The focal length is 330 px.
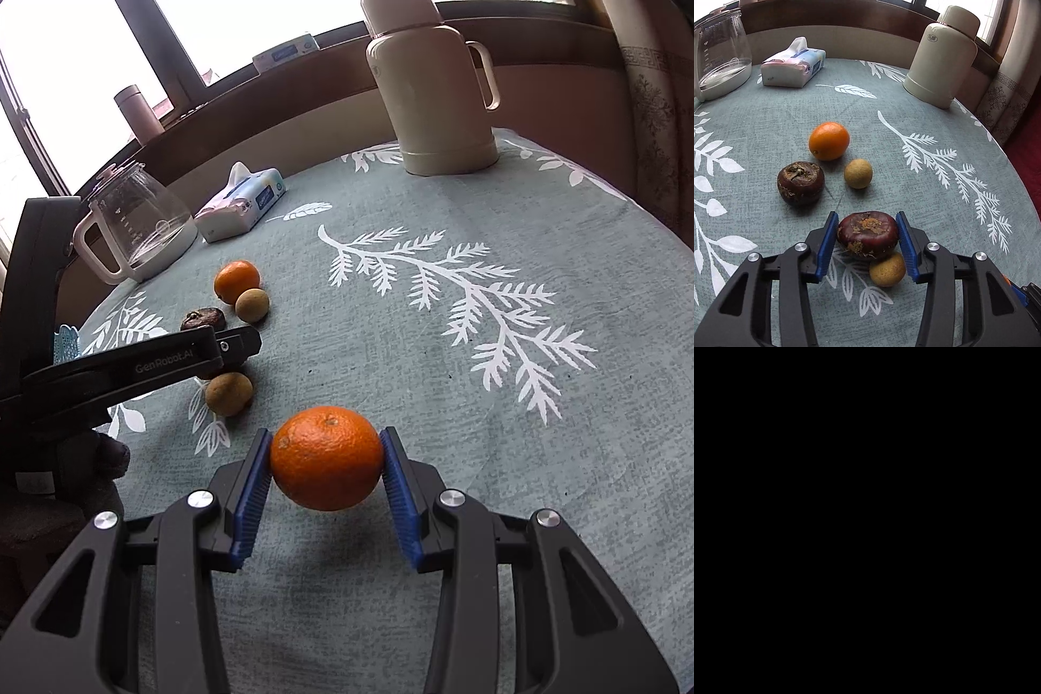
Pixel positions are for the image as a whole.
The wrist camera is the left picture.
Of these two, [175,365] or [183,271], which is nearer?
[175,365]

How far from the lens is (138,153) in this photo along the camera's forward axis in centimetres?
53.0

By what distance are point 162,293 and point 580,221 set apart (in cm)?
45.2

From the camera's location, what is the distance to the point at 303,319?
0.749 ft

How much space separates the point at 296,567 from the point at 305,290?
0.197 m

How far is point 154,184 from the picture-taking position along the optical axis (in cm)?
43.1

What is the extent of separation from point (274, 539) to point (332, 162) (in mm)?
532

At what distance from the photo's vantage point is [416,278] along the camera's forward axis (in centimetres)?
21.6

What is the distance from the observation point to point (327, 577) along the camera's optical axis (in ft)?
0.348

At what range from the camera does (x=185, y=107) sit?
1.889 feet

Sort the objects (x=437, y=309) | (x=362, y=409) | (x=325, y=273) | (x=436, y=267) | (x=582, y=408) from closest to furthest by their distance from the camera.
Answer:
(x=582, y=408)
(x=362, y=409)
(x=437, y=309)
(x=436, y=267)
(x=325, y=273)

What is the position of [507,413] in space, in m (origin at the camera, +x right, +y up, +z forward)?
(0.071, -0.029, 0.131)

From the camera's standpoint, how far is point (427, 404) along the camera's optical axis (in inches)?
5.87

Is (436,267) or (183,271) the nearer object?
(436,267)

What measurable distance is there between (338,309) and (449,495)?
16.3cm

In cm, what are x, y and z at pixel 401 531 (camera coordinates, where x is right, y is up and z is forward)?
(1.5, -4.9, 7.7)

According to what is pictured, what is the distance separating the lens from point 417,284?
0.212 metres
